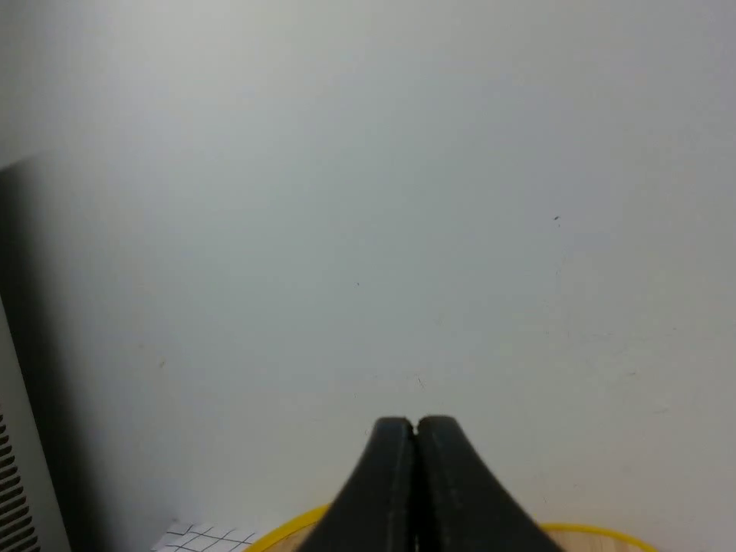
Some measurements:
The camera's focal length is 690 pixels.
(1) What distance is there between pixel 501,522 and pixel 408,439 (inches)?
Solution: I get 1.0 inches.
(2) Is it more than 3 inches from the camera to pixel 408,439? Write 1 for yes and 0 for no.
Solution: 1
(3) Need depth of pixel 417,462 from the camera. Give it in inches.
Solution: I'd estimate 3.8 inches.
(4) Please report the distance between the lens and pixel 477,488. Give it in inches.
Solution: 3.5 inches from the camera.
